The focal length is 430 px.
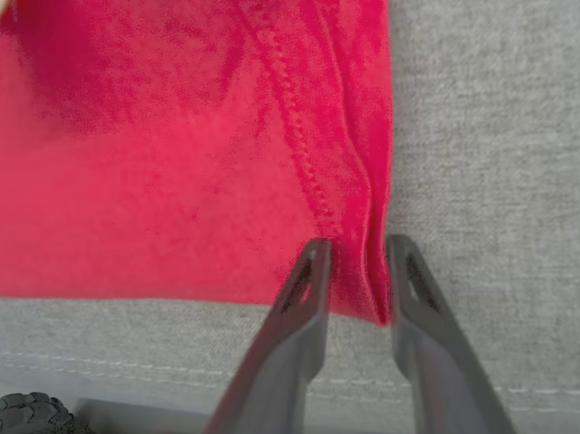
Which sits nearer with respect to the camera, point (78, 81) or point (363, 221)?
point (363, 221)

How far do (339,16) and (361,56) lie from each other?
0.035 feet

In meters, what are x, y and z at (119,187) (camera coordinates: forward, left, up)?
(0.124, 0.046, 0.008)

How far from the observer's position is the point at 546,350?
9.5 centimetres

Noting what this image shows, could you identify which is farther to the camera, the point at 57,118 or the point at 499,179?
the point at 57,118

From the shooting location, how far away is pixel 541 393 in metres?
0.10

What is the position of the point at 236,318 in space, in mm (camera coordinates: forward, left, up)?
(119, 14, -27)

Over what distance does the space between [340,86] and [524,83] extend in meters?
0.04

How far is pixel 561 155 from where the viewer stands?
3.34 inches

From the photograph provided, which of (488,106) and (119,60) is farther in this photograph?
(119,60)

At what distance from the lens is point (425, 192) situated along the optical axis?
98 mm

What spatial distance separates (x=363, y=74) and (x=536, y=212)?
0.05m

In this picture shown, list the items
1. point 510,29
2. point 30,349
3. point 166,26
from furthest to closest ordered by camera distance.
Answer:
point 30,349
point 166,26
point 510,29

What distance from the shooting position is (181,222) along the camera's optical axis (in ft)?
0.38

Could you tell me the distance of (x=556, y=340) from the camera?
9.4 cm

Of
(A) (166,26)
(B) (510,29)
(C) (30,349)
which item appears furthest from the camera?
(C) (30,349)

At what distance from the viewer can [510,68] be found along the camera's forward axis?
0.09 meters

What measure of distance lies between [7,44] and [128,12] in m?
0.04

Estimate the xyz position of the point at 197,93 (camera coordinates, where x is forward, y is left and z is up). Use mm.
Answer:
(114, 23, 32)

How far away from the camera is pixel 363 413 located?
118mm

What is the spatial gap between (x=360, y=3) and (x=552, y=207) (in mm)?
62

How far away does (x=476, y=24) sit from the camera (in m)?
0.09
